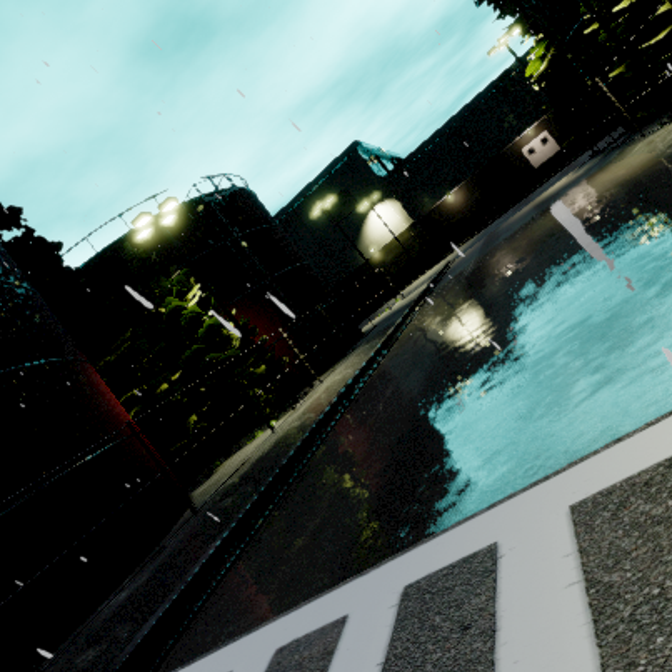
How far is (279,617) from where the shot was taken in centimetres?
527

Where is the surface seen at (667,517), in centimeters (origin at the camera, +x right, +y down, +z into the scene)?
(176, 96, 297)

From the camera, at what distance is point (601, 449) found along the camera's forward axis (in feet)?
13.1

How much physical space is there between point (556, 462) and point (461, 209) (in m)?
58.6

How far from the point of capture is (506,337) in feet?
29.0

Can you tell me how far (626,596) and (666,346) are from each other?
2.73 m

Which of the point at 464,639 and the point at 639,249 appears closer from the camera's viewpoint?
the point at 464,639

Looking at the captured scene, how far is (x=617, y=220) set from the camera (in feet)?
36.2

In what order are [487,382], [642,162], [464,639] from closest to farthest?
[464,639]
[487,382]
[642,162]

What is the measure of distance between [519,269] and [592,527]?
1205cm

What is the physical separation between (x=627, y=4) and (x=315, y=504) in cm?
1987

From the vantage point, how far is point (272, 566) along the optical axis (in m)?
6.77

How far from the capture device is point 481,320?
11.7 metres

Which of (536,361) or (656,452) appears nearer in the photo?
(656,452)

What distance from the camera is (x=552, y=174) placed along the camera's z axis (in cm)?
5243

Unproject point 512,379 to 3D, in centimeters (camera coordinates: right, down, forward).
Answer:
(219, 52, 675)

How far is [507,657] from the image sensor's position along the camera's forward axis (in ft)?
9.46

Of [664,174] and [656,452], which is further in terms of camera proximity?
[664,174]

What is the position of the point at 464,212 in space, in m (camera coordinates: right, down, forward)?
(14.31, -13.88, 59.47)

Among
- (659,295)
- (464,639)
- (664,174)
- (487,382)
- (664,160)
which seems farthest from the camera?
(664,160)

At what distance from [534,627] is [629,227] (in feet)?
28.8

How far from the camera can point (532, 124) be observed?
170ft

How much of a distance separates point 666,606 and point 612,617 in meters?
0.25
